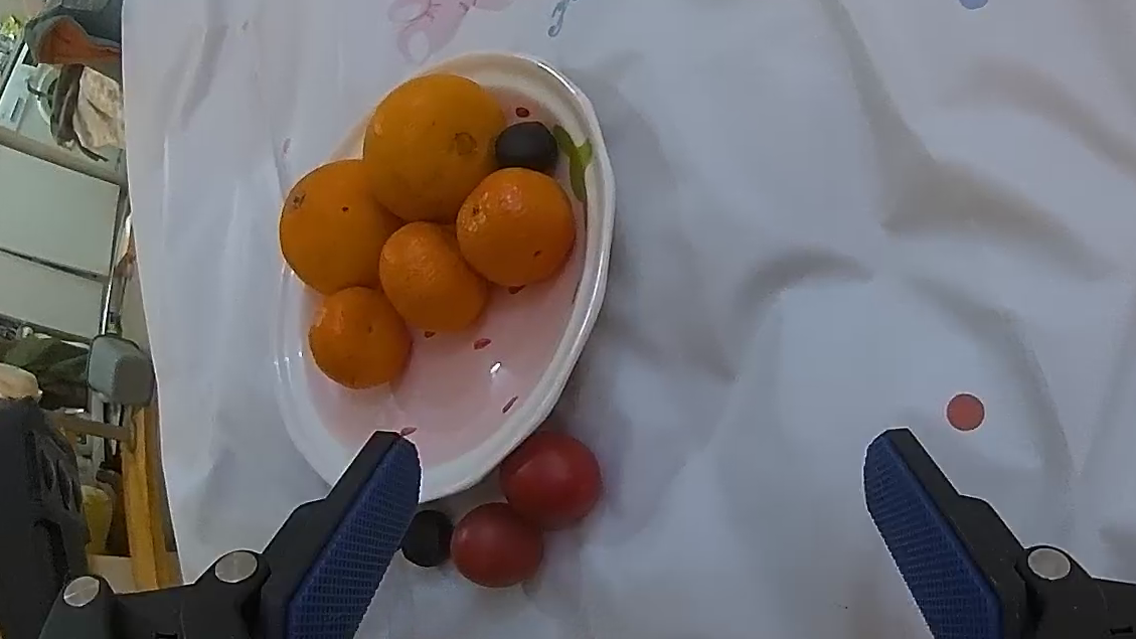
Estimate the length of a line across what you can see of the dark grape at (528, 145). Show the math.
Real size ≈ 2.6 cm
Edge pixels: (495, 141), (559, 150)
Size in the image = √((559 - 495)² + (150 - 141)²) = 65 px
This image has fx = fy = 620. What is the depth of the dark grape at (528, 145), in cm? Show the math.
Distance = focal length × real size / size in the image = 620 × 2.6 / 65 = 24.8 cm
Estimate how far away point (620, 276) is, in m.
0.21
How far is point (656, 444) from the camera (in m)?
0.19
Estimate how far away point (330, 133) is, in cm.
31.9
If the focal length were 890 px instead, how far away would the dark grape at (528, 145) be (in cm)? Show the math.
Distance = focal length × real size / size in the image = 890 × 2.6 / 65 = 35.6 cm
